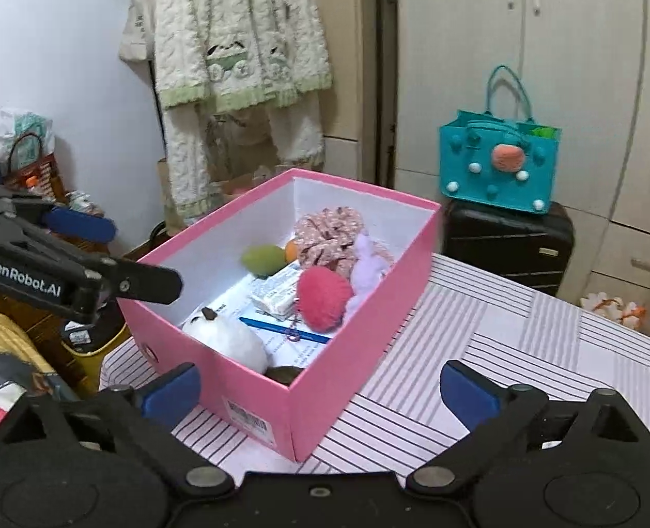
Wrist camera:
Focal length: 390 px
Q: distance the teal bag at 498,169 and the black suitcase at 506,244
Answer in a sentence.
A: The teal bag at 498,169 and the black suitcase at 506,244 are 0.189 metres apart.
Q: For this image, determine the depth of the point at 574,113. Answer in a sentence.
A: From the lens, the point at 574,113 is about 0.804 metres away.
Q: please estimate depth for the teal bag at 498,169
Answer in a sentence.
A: The distance between the lens and the teal bag at 498,169 is 0.802 metres.
